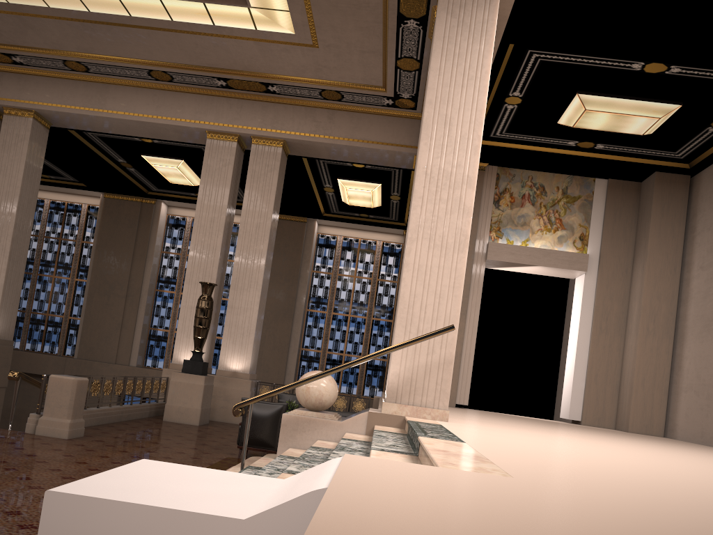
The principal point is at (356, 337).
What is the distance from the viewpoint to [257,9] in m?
10.5

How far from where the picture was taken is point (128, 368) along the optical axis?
787 inches

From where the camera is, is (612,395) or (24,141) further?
(24,141)

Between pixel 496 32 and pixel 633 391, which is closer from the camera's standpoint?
pixel 496 32

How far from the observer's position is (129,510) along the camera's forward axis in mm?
1997

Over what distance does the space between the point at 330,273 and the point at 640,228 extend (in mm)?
10501

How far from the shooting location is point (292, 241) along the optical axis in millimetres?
20388

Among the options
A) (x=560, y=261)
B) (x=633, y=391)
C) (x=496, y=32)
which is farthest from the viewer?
(x=560, y=261)

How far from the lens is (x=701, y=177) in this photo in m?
12.3

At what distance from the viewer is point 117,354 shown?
20.4m

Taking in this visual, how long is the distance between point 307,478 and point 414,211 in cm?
505

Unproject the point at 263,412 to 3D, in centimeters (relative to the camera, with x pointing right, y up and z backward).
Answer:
(-127, -101, -838)

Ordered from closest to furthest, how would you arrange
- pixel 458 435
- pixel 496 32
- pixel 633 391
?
pixel 458 435 < pixel 496 32 < pixel 633 391

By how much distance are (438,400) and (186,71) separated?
9910 mm

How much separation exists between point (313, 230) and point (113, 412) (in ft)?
37.6

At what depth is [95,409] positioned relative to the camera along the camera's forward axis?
32.1 feet

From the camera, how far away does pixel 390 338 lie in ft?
67.8

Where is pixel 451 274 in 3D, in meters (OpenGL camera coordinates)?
(1.07, 0.72, -6.89)

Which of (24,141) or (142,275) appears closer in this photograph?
(24,141)

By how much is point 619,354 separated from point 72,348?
17.3 meters

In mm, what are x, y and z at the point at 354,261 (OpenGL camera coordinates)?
(-83, 2603, -20917)

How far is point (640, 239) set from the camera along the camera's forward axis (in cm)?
1299

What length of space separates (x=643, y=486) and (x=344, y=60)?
10.8 m
